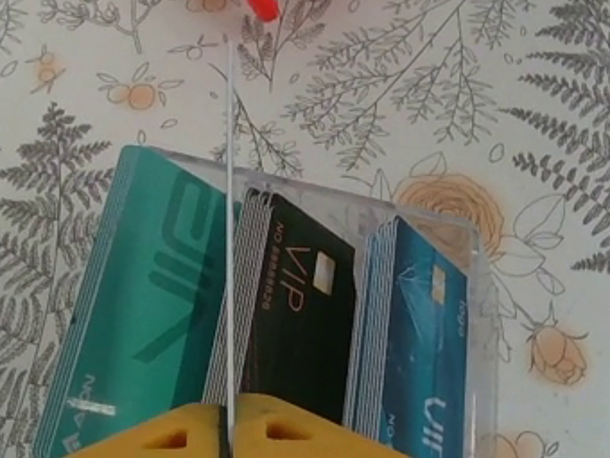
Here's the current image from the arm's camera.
Depth reading at pixel (331, 361)? Roughly is fine.
Answer: 204 mm.
How far is pixel (444, 52) from where the picture was taken? Roughly is fine.
Answer: 299 mm.
Which of pixel (216, 286) and pixel (40, 8) is at the greater distance from the camera?
Answer: Pixel (40, 8).
Between pixel (74, 286) and pixel (307, 277), which is nearer the lens?
Answer: Pixel (307, 277).
